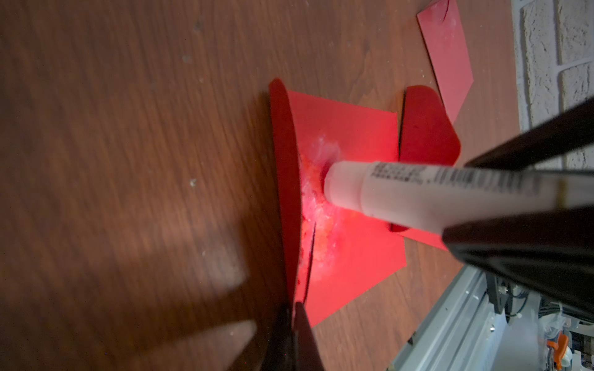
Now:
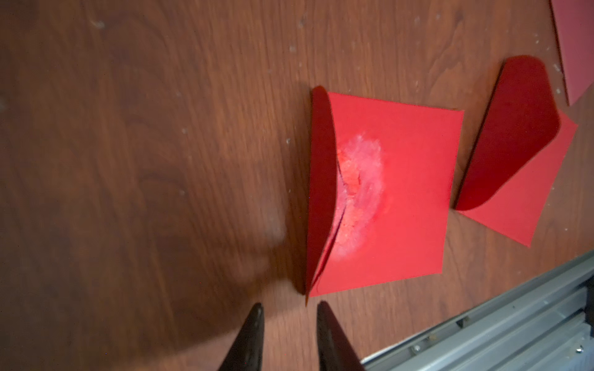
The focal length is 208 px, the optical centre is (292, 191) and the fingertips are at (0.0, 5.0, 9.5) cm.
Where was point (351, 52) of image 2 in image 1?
[268, 70]
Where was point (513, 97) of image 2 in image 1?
[419, 121]
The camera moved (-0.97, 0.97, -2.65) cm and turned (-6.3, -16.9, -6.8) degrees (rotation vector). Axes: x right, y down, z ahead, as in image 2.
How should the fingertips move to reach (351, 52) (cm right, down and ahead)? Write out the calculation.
Same point in image 1: (268, 70)
Lens distortion: small, but non-square pixels can throw off triangulation
Depth ≈ 11.5 cm
Right of the camera ≈ 3.3 cm
Down from the camera ≈ -7.2 cm
From the fingertips = (right, down, depth) - fingertips = (3.3, -7.2, 11.5) - (0.0, 5.0, 9.5) = (3.3, -12.2, 2.0) cm
If I closed now, would that point be between the fingertips? no
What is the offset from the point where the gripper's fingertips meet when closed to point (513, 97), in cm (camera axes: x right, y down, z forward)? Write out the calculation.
Same point in image 1: (419, 121)
Lens distortion: small
Without the rotation = (419, 121) rotated by (6.3, 16.9, 6.8) degrees = (549, 94)
Shift in x = 549 - 513 = 36 px
Pixels from centre = 549 - 292 = 257 px
Depth = (focal length · move right - pixels from centre · move ahead) / shift = (208 · (-0.97) - 257 · (-2.65)) / 36 = (-201.76 - (-681.05)) / 36 = 479.29 / 36 = 13.3 cm
Right of the camera ≈ 14.1 cm
Down from the camera ≈ -5.6 cm
From the fingertips = (right, down, depth) - fingertips = (14.1, -5.6, 13.3) - (0.0, 5.0, 9.5) = (14.1, -10.6, 3.8) cm
If I closed now, would that point be between the fingertips? no
